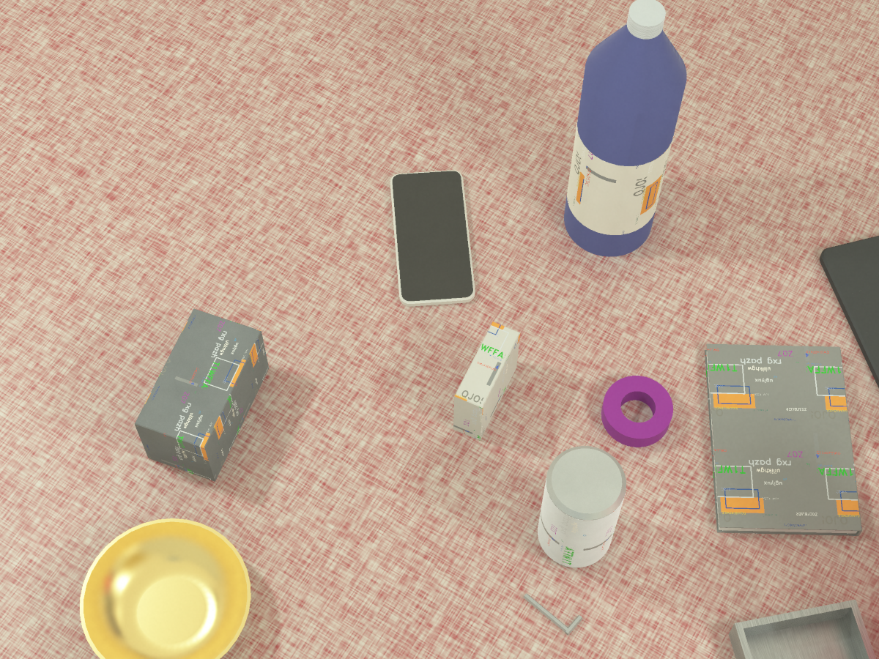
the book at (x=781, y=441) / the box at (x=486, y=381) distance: 0.28 meters
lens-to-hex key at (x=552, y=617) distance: 1.31 meters
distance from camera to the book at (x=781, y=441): 1.38 meters
